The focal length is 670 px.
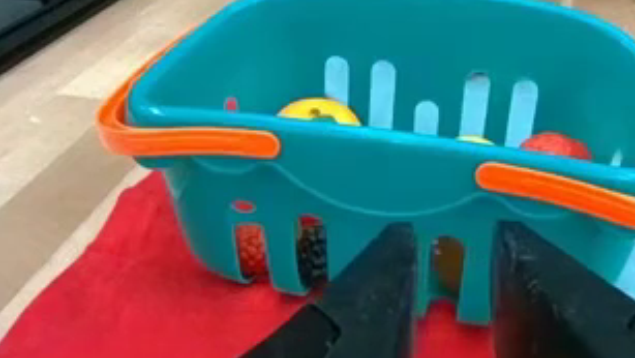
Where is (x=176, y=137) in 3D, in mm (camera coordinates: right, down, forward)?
(-49, -15, 245)

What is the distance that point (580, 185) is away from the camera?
0.211 m

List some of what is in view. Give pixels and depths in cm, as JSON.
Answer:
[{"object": "tupperware", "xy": [400, 152], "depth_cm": 22.3}]

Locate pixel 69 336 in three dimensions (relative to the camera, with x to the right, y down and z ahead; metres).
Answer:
(-0.100, 0.064, 0.290)

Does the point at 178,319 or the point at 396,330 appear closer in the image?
the point at 396,330

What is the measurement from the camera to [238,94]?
1.184ft

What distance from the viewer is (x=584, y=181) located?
0.213 metres

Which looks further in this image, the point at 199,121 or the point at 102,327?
the point at 102,327

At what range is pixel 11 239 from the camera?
35.0cm

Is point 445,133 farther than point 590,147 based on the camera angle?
Yes

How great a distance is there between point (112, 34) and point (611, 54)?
0.407 metres

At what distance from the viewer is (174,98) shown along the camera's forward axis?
11.78 inches

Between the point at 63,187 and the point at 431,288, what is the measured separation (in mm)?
220

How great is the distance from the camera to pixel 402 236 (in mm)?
97

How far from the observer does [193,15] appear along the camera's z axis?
604 millimetres

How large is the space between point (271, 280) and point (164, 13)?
1.252 ft

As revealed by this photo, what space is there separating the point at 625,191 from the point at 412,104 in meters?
0.179

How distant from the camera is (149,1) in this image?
2.094 ft
